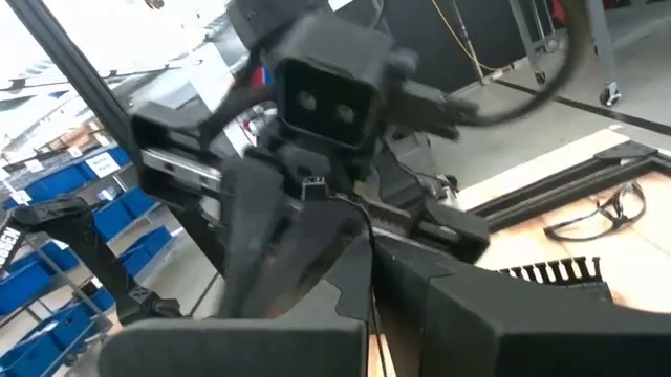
Quick check: how far is the surface at (x=55, y=156) from the surface at (x=109, y=97)? Roughly is fine.
=> Approximately 4.0 m.
Could you figure out which of the surface at (x=203, y=248) and the surface at (x=614, y=116) is farther away?
=> The surface at (x=614, y=116).
Estimate the distance that separates the surface at (x=203, y=248) and the surface at (x=614, y=116). Roughly is fine.
=> Approximately 2.7 m.
What distance separates the surface at (x=109, y=97) from the camera? Roughly is fine.
=> Approximately 0.6 m.
